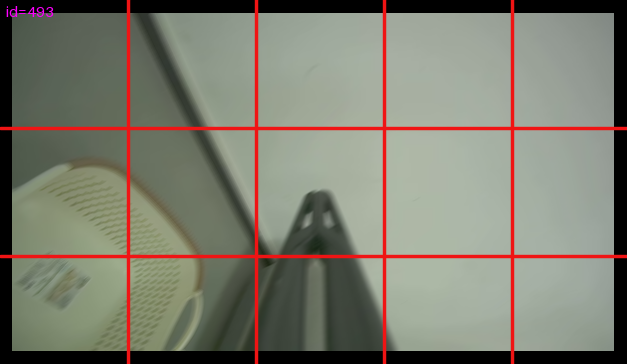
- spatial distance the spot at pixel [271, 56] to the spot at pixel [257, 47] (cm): 3.1
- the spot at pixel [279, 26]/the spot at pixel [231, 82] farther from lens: spot at pixel [231, 82]
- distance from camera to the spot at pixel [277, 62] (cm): 46.7
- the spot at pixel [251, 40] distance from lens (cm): 45.1
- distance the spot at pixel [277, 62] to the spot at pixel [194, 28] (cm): 17.5
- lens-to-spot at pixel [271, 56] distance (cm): 46.4
